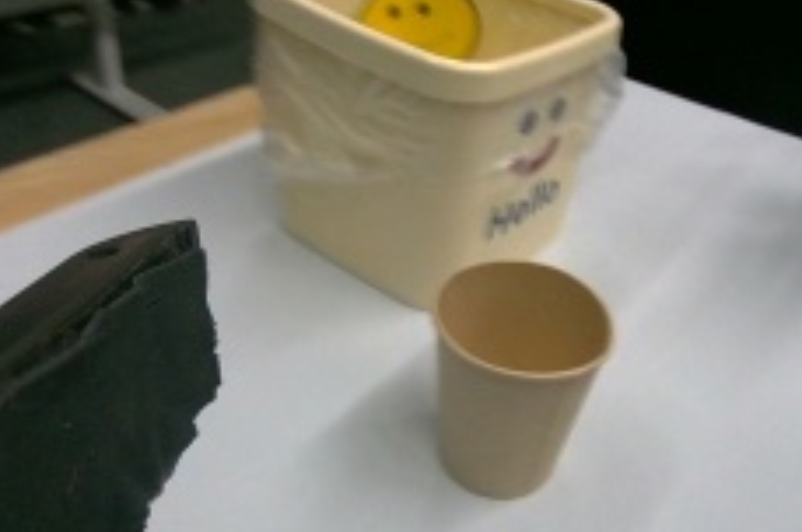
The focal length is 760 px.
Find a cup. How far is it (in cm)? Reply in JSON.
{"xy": [523, 323], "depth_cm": 34.6}
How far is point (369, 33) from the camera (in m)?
0.352
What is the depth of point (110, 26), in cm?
180.8
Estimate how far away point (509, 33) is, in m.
0.488
